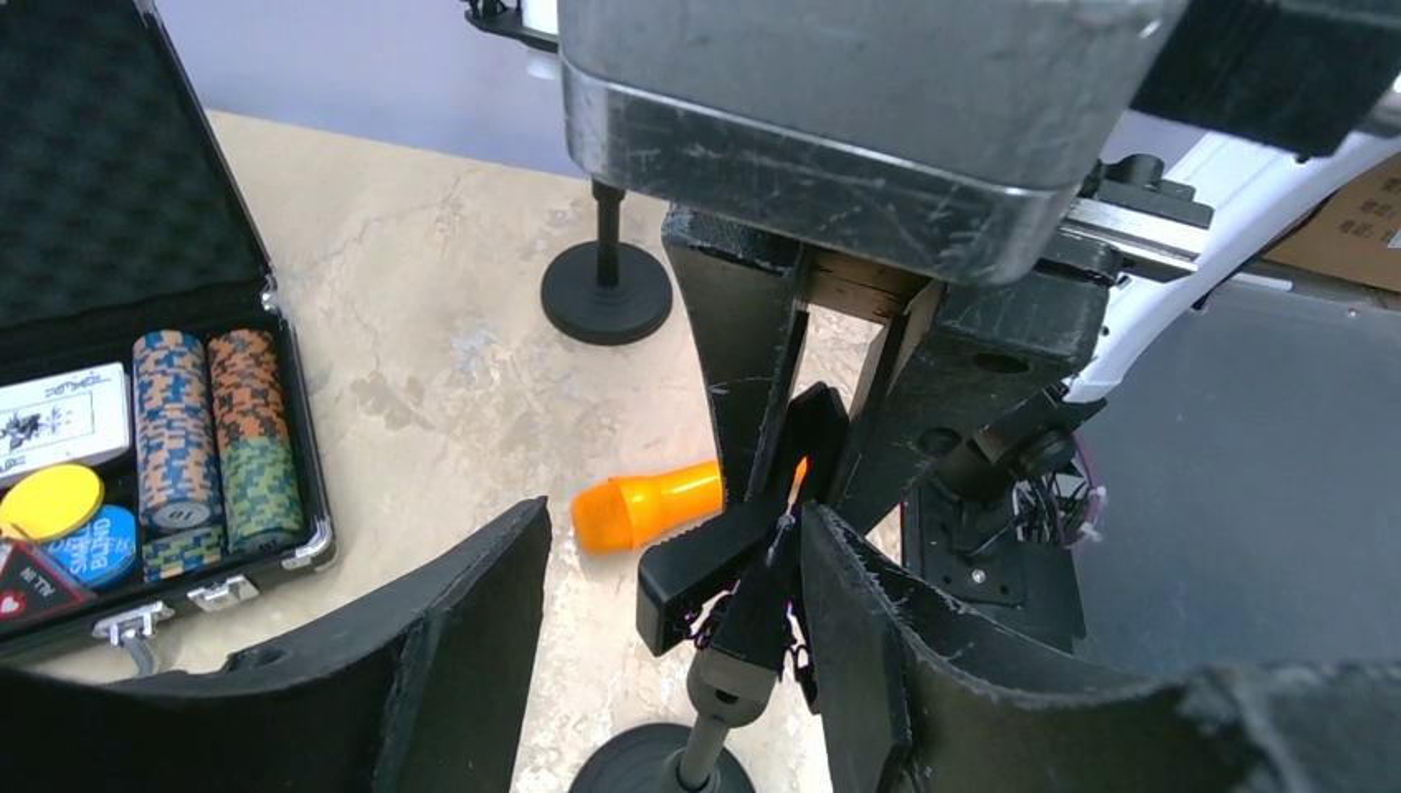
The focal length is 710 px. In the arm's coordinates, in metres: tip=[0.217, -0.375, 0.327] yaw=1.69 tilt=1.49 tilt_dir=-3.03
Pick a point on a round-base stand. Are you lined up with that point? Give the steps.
Round-base stand: pixel (645, 760)
Going straight down, the gripper lands at: (672, 528)
Gap right in the picture ≈ 0.000 m
Gap up in the picture ≈ 0.009 m, after correcting for the viewing angle (in raw pixels, the point is below the landing spot)
Picture right, in the arm's axes = (cos(yaw), sin(yaw)) = (cos(1.69), sin(1.69)) = (-0.119, 0.993)
Picture up, in the arm's axes = (-sin(yaw), cos(yaw)) = (-0.993, -0.119)
Move = gap right × picture right + gap up × picture up = 0.000 × (-0.119, 0.993) + 0.009 × (-0.993, -0.119) = (-0.009, -0.001) m
Goal = tip + move = (0.217, -0.375) + (-0.009, -0.001) = (0.208, -0.376) m
Length of the move = √((-0.009)² + (-0.001)²) = 0.009 m
Lined up (within 0.02 m)? 0.009 < 0.02, so yes
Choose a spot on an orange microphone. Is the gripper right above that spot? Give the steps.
Orange microphone: pixel (630, 508)
Going straight down, the gripper lands at: (672, 528)
Gap right in the picture ≈ -0.017 m
Gap up in the picture ≈ 0.145 m
Picture right, in the arm's axes = (cos(yaw), sin(yaw)) = (cos(1.69), sin(1.69)) = (-0.119, 0.993)
Picture up, in the arm's axes = (-sin(yaw), cos(yaw)) = (-0.993, -0.119)
Move = gap right × picture right + gap up × picture up = -0.017 × (-0.119, 0.993) + 0.145 × (-0.993, -0.119) = (-0.142, -0.034) m
Goal = tip + move = (0.217, -0.375) + (-0.142, -0.034) = (0.075, -0.409) m
Length of the move = √((-0.142)² + (-0.034)²) = 0.146 m
Lined up (within 0.02 m)? 0.146 ≥ 0.02, so no
